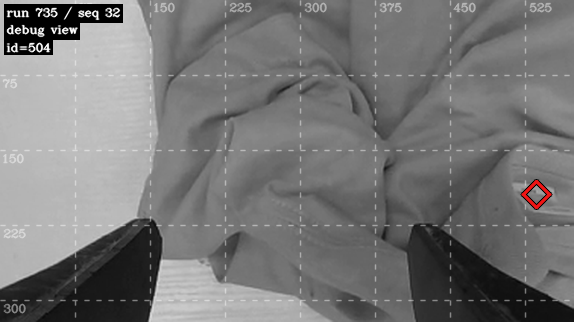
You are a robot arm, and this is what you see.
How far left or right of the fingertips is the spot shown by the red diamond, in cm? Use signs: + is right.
12.0
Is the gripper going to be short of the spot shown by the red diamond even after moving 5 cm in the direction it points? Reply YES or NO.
YES
